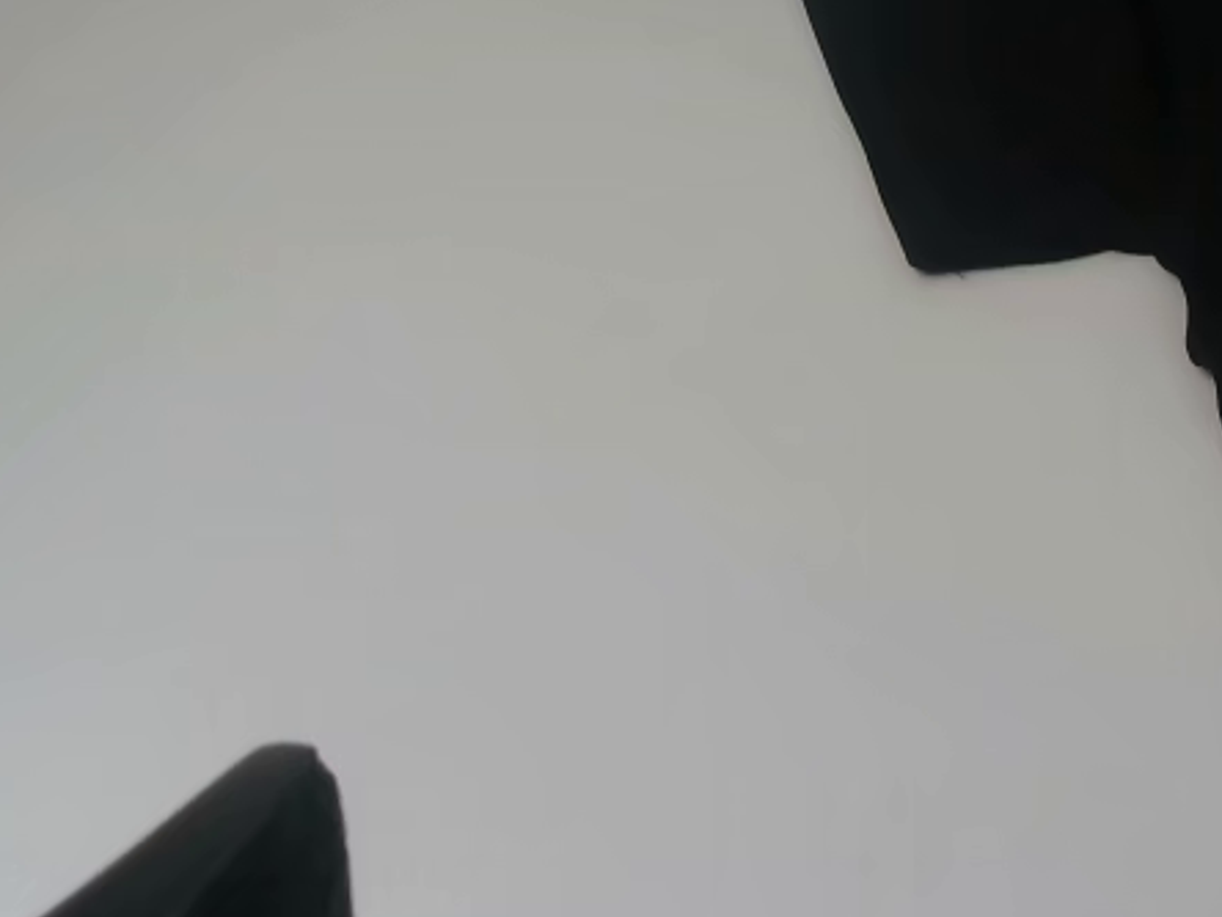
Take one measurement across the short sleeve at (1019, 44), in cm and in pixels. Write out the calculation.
Real size ~ 10.4 cm
Endpoints: (848, 111), (1127, 2)
Size in the image = sqrt((1127 - 848)**2 + (111 - 2)**2) = 300 px
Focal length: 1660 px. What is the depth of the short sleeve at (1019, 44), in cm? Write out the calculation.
Distance = focal length * real size / size in the image = 1660 * 10.4 / 300 = 57.5 cm
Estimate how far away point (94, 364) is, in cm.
48.4
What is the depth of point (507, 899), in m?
0.383
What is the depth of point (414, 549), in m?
0.444
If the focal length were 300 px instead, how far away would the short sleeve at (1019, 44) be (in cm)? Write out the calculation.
Distance = focal length * real size / size in the image = 300 * 10.4 / 300 = 10.4 cm
